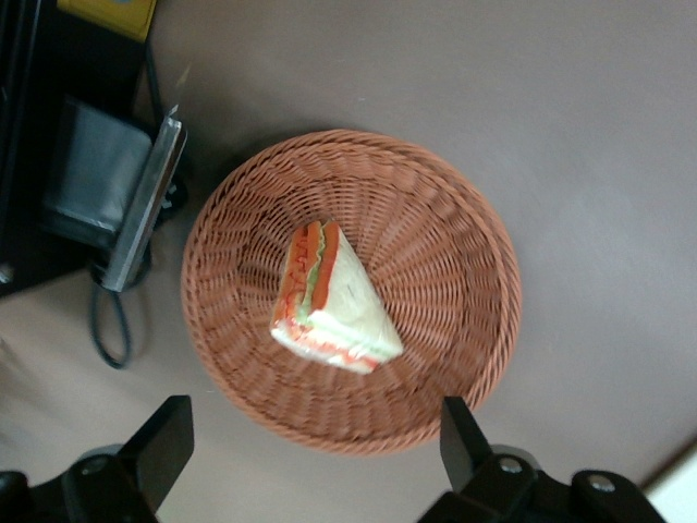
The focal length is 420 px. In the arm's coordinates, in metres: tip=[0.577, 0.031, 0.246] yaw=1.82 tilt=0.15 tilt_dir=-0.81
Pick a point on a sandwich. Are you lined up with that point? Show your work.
Sandwich: pixel (330, 318)
Where the gripper would land: (365, 274)
Error right in the image ≈ -0.018 m
Error up in the image ≈ -0.012 m
Image right, in the arm's axes = (cos(yaw), sin(yaw)) = (cos(1.82), sin(1.82)) = (-0.247, 0.969)
Image up, in the arm's axes = (-sin(yaw), cos(yaw)) = (-0.969, -0.247)
Move = error right × image right + error up × image up = -0.018 × (-0.247, 0.969) + (-0.012) × (-0.969, -0.247) = (0.016, -0.014) m
Goal = tip + move = (0.577, 0.031) + (0.016, -0.014) = (0.593, 0.017) m
Length of the move = √(0.016² + (-0.014)²) = 0.021 m
Lined up (within 0.02 m)? 0.021 ≥ 0.02, so no
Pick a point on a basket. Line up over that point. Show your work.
Basket: pixel (429, 240)
Where the gripper would land: (365, 274)
Error right in the image ≈ 0.054 m
Error up in the image ≈ 0.023 m
Image right, in the arm's axes = (cos(yaw), sin(yaw)) = (cos(1.82), sin(1.82)) = (-0.247, 0.969)
Image up, in the arm's axes = (-sin(yaw), cos(yaw)) = (-0.969, -0.247)
Move = error right × image right + error up × image up = 0.054 × (-0.247, 0.969) + 0.023 × (-0.969, -0.247) = (-0.036, 0.047) m
Goal = tip + move = (0.577, 0.031) + (-0.036, 0.047) = (0.541, 0.078) m
Length of the move = √((-0.036)² + 0.047²) = 0.059 m
Already lined up (within 0.02 m)? 0.059 ≥ 0.02, so no
